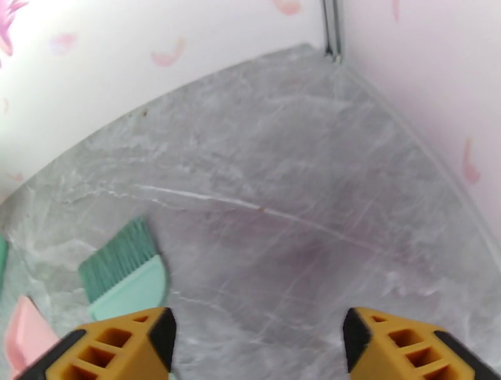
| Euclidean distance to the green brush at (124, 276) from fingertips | 0.230 meters. |
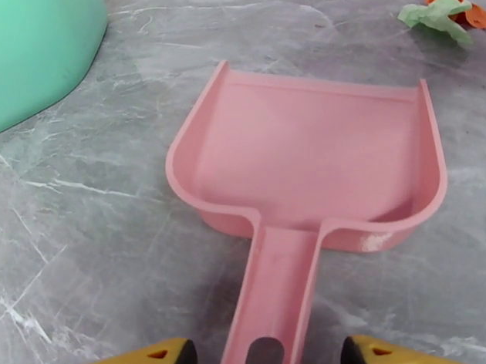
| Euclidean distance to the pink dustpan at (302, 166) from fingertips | 0.111 meters. |
